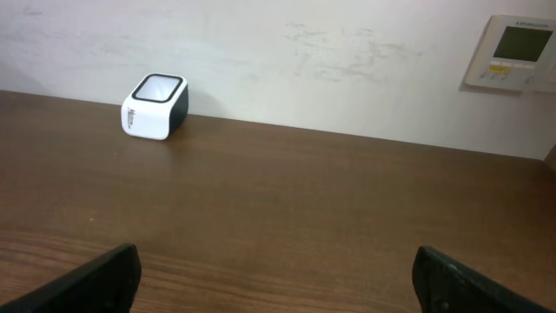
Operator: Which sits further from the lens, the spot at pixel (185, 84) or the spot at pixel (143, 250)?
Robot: the spot at pixel (185, 84)
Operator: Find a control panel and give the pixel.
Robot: (520, 52)
